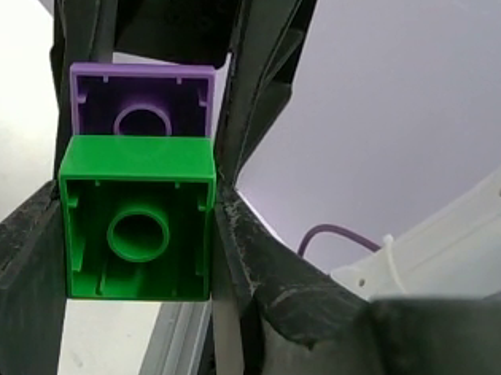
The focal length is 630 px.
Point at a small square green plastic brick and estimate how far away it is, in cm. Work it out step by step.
Position in the image: (137, 193)
Edges: (137, 137), (137, 299)
Size in pixels = 299 - 137 = 162 px
Real size ~ 3.6 cm
Depth = focal length * real size / size in pixels = 630 * 3.6 / 162 = 14.0 cm
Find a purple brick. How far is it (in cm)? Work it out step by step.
Position in the image: (120, 99)
Edges: (71, 98), (211, 100)
Size in pixels = sqrt((211 - 71)**2 + (100 - 98)**2) = 140 px
Real size ~ 3.2 cm
Depth = focal length * real size / size in pixels = 630 * 3.2 / 140 = 14.4 cm
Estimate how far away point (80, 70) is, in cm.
14.0
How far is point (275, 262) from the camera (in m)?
0.095
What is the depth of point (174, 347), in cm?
54.0
